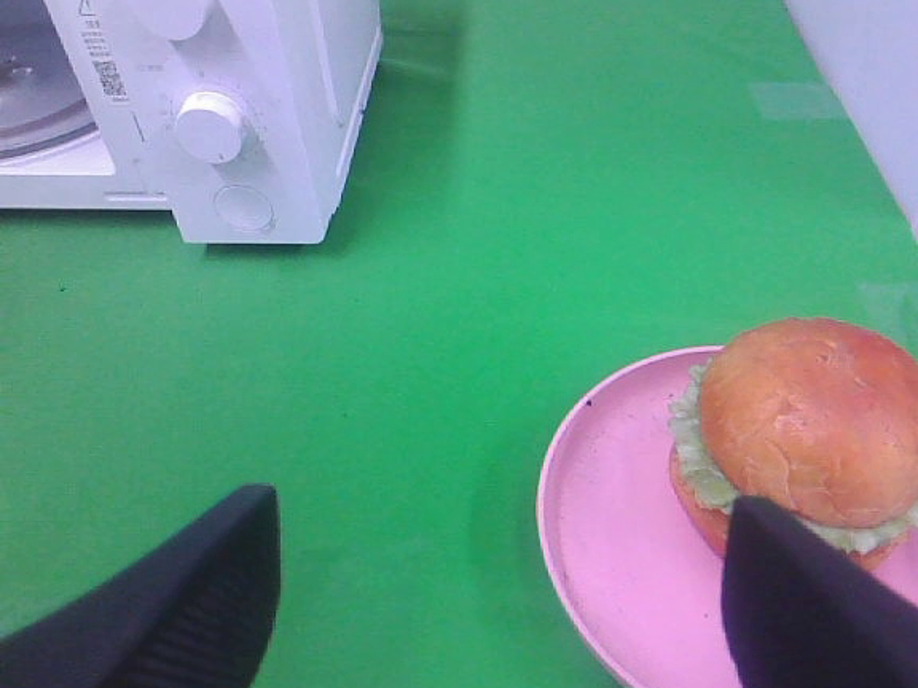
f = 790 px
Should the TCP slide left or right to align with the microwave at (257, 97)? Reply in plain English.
The side of the gripper that the microwave at (257, 97) is on is the left.
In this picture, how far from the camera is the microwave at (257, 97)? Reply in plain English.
The microwave at (257, 97) sits 44.2 centimeters from the camera.
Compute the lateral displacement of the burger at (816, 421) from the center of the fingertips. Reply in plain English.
In the left-right direction, the burger at (816, 421) is displaced from the claw by 12.5 centimeters right.
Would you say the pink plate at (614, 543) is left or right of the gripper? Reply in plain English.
Horizontally, the pink plate at (614, 543) is offset from the gripper to the right.
